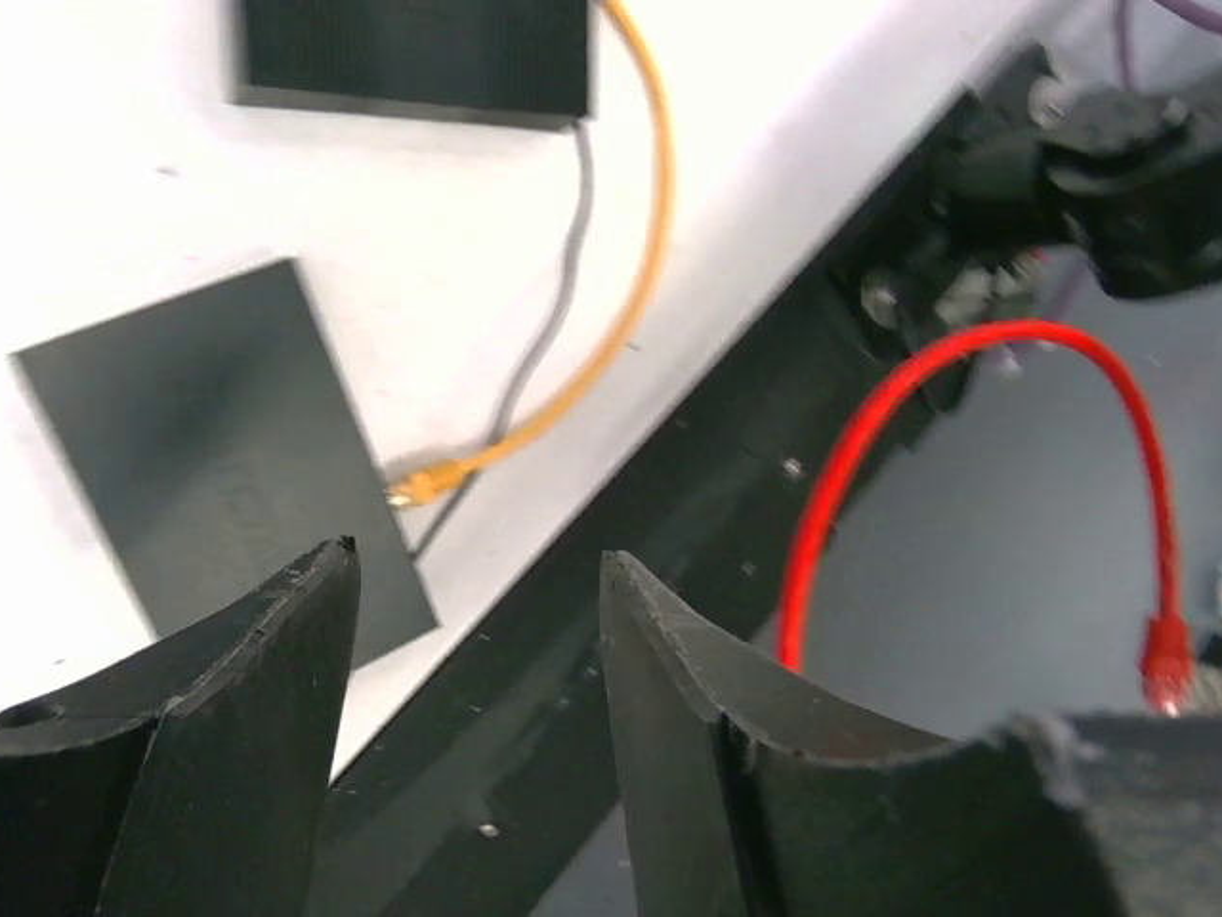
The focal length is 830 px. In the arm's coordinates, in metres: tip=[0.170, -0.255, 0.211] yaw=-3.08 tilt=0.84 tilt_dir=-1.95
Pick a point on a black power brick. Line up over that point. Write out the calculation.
Black power brick: pixel (482, 62)
Where the gripper would land: (291, 451)
Gap right in the picture ≈ 0.074 m
Gap up in the picture ≈ 0.147 m
Picture right, in the arm's axes = (cos(yaw), sin(yaw)) = (cos(-3.08), sin(-3.08)) = (-0.998, -0.062)
Picture up, in the arm's axes = (-sin(yaw), cos(yaw)) = (0.062, -0.998)
Move = gap right × picture right + gap up × picture up = 0.074 × (-0.998, -0.062) + 0.147 × (0.062, -0.998) = (-0.065, -0.151) m
Goal = tip + move = (0.170, -0.255) + (-0.065, -0.151) = (0.105, -0.406) m
Length of the move = √((-0.065)² + (-0.151)²) = 0.164 m
Lined up before moving (within 0.02 m)? 0.164 ≥ 0.02, so no
